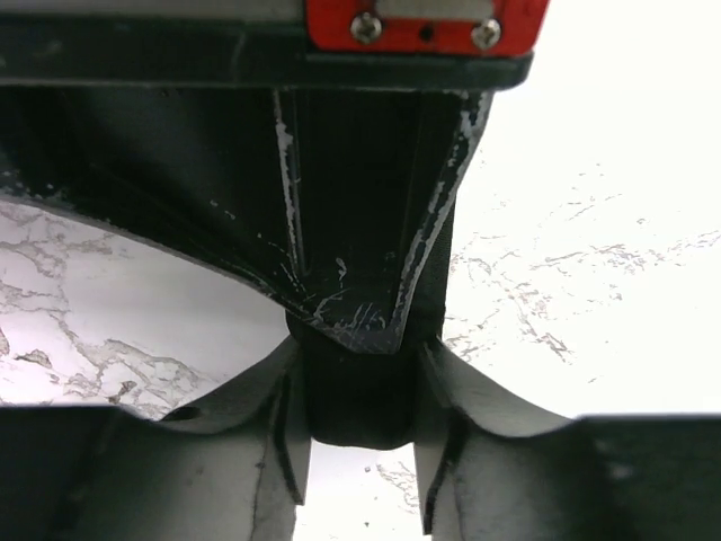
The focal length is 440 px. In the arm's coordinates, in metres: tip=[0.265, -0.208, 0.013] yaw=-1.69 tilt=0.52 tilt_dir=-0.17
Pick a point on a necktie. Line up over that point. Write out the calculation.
Necktie: pixel (356, 406)
Where the gripper would land: (362, 327)
Gap right in the picture ≈ -0.003 m
Gap up in the picture ≈ -0.010 m
Picture right, in the arm's axes = (cos(yaw), sin(yaw)) = (cos(-1.69), sin(-1.69)) = (-0.119, -0.993)
Picture up, in the arm's axes = (-sin(yaw), cos(yaw)) = (0.993, -0.119)
Move = gap right × picture right + gap up × picture up = -0.003 × (-0.119, -0.993) + (-0.010) × (0.993, -0.119) = (-0.010, 0.004) m
New position = tip + move = (0.265, -0.208) + (-0.010, 0.004) = (0.255, -0.204) m
Distance to move = √((-0.010)² + 0.004²) = 0.011 m
Lined up to begin with (within 0.02 m)? 0.011 < 0.02, so yes
